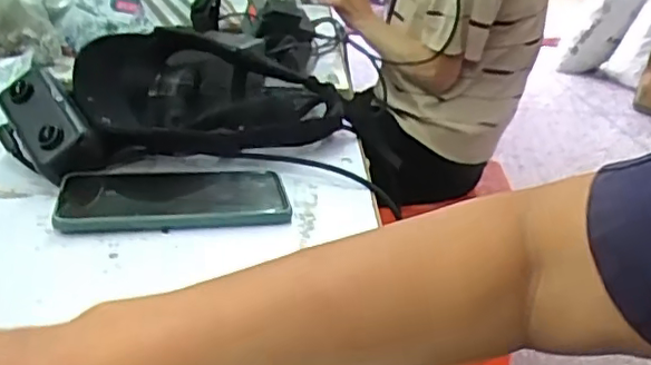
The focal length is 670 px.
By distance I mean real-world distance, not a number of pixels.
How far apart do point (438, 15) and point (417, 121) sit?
0.179m

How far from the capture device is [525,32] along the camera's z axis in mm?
1120

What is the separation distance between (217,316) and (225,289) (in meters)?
0.018

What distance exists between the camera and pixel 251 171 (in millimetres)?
539

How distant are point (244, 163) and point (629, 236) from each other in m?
0.346

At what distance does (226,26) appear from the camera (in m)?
0.954

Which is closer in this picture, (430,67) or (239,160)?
(239,160)

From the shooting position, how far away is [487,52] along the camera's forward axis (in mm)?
1088

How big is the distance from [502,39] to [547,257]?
33.88 inches

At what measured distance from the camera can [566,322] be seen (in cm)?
29.5

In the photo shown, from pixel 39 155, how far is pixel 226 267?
0.170 meters

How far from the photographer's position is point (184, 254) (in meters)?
0.441

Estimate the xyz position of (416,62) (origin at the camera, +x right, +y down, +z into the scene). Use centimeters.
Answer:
(14.5, -19.1, 107.3)

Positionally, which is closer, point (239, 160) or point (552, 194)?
point (552, 194)

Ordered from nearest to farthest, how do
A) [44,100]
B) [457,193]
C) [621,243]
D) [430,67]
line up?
[621,243]
[44,100]
[430,67]
[457,193]

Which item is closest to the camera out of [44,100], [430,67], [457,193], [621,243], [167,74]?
[621,243]

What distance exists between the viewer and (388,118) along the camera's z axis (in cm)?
109.8

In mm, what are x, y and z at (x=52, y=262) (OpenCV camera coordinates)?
(-171, 50, 423)

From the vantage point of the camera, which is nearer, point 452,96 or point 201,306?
point 201,306

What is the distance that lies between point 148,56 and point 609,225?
48.1cm

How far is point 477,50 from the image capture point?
107.5 cm

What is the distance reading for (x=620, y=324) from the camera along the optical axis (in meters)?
0.279

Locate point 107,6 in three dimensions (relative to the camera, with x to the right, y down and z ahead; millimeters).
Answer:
(-262, -212, 808)
